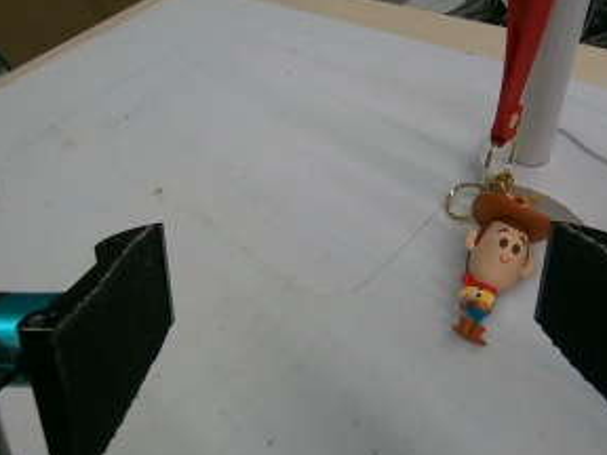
Say which is more distant from the camera: the red strap at x=521, y=49 or pixel x=218, y=7.
Answer:
pixel x=218, y=7
Say which is more distant from the camera: pixel x=102, y=413 or pixel x=121, y=5.
Answer:
pixel x=121, y=5
Say which is more distant from the camera: pixel x=294, y=167 or pixel x=367, y=352.
Answer:
pixel x=294, y=167
Say which is more distant from the camera: pixel x=100, y=199 or pixel x=9, y=416.
Answer:
pixel x=100, y=199
How far apart, point to point, are the red strap at x=521, y=49 and pixel x=294, y=167?
Answer:
6.3 inches
What's the straight distance from pixel x=9, y=416 over to pixel x=102, y=413?
Answer:
8.0 inches
